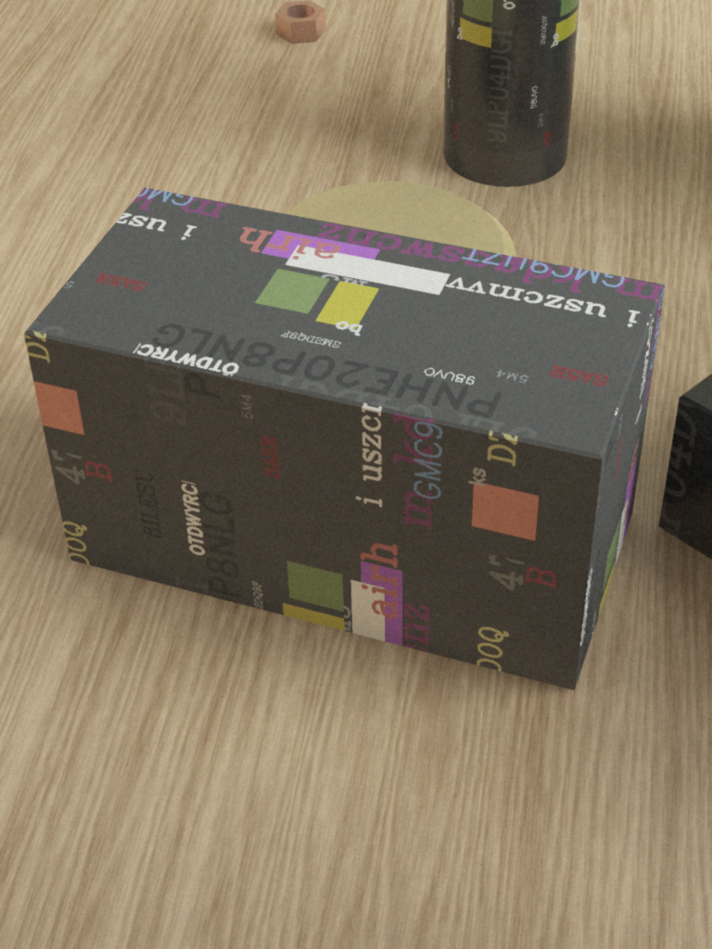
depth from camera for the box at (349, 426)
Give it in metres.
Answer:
0.379 m
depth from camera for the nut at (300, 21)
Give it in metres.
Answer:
0.675 m
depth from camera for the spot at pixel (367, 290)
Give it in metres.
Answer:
0.406 m
